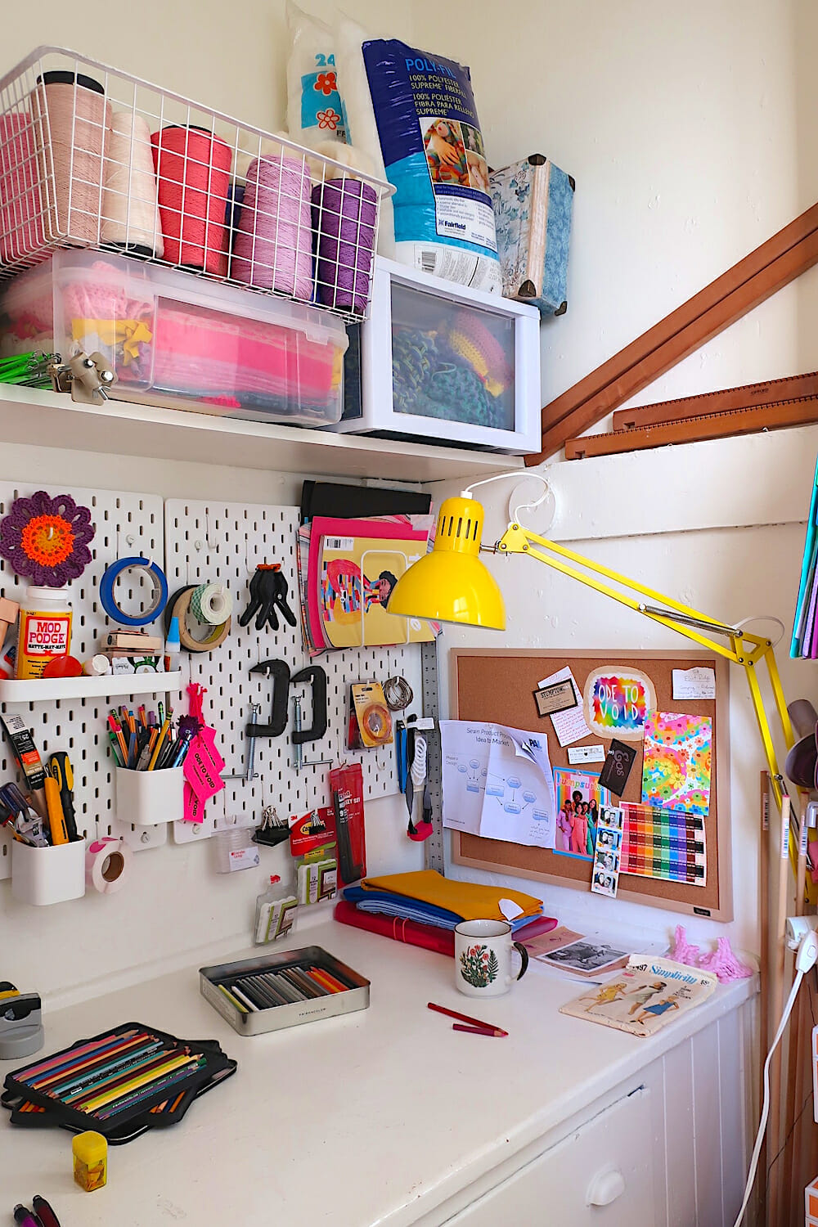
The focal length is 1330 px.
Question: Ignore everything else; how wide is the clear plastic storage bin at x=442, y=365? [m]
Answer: Approx. 0.29 m.

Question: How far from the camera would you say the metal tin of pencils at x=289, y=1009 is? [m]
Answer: Approx. 1.70 m.

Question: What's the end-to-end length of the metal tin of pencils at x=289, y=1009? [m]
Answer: Approx. 0.22 m.

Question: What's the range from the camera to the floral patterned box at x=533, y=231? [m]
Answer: Approx. 1.99 m.

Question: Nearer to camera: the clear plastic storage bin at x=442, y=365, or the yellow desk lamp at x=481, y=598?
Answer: The yellow desk lamp.

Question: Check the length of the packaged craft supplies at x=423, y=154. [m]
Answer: Approx. 0.43 m.

